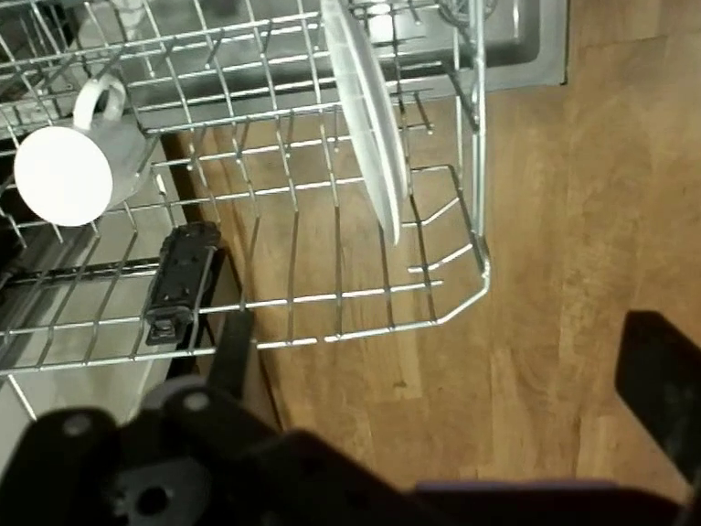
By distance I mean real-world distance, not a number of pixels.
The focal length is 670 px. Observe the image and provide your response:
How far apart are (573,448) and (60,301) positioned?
1.42 m

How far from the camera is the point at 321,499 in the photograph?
0.08 meters

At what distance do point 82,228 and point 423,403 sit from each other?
1.10 metres

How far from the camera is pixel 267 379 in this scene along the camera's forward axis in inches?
64.08

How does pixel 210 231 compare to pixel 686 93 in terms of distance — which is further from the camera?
pixel 686 93

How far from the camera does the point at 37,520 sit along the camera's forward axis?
8.4cm

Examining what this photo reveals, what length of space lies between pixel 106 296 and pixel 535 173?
919 millimetres

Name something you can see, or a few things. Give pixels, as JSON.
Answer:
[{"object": "plate", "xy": [367, 114]}]

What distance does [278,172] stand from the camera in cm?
131.3

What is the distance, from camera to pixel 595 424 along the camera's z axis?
1.65 m

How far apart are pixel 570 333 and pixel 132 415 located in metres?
0.99

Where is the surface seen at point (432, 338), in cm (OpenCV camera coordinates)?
(18.4, 16.9, 151.8)

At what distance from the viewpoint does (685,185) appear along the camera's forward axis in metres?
1.29

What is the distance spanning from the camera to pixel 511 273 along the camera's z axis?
1.42 metres

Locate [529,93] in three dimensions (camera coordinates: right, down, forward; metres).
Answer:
(0.314, -0.298, 1.203)

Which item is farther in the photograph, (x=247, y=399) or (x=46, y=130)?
(x=46, y=130)

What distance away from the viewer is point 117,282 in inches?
25.73

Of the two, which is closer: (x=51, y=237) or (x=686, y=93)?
(x=51, y=237)
